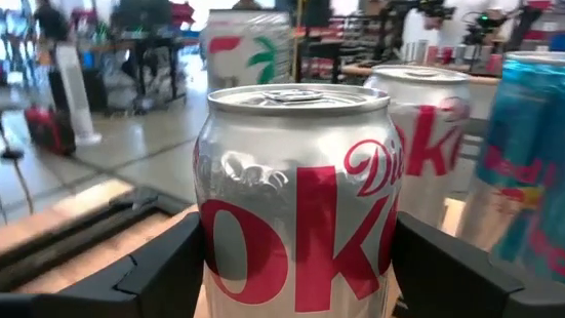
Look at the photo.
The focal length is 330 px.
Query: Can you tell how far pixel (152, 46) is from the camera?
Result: 4412 mm.
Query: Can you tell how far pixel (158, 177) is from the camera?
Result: 2667 mm.
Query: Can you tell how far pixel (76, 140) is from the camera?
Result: 3268 mm.
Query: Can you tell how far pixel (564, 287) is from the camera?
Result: 61 mm.
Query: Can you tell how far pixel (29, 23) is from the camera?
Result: 4124 mm.
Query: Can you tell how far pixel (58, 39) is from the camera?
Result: 4109 mm.
